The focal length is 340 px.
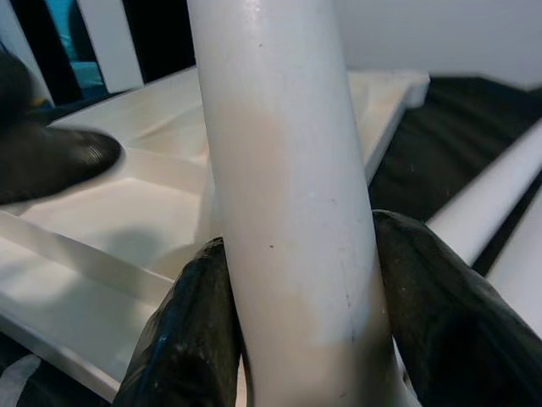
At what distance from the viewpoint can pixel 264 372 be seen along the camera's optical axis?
71 millimetres

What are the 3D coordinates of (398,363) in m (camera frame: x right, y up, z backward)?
(0.029, -0.037, -0.077)

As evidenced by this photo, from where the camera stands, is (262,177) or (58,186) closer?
(262,177)

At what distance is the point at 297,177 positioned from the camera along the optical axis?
0.069 meters

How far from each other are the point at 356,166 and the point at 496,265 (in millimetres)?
172

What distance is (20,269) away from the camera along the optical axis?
21.0 cm

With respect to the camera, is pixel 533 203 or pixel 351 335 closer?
pixel 351 335

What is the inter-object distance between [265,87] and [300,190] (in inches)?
0.86

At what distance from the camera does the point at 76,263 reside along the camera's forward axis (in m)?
0.201

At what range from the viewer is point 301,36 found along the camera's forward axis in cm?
7.1

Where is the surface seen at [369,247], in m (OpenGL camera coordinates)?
(0.022, -0.010, -0.074)

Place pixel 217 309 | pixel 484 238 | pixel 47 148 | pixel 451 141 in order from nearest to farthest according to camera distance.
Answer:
1. pixel 217 309
2. pixel 47 148
3. pixel 484 238
4. pixel 451 141

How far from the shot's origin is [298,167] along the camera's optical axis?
69mm

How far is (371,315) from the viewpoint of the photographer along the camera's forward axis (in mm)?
71

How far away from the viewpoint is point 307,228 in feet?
0.224

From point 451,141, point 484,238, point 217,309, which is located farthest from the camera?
point 451,141

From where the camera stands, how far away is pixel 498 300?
6.0cm

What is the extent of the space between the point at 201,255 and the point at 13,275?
7.60 inches

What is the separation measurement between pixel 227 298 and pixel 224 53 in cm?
5.1

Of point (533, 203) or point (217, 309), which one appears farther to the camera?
point (533, 203)

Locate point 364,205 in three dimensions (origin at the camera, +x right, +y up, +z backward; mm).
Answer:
(21, -1, -76)
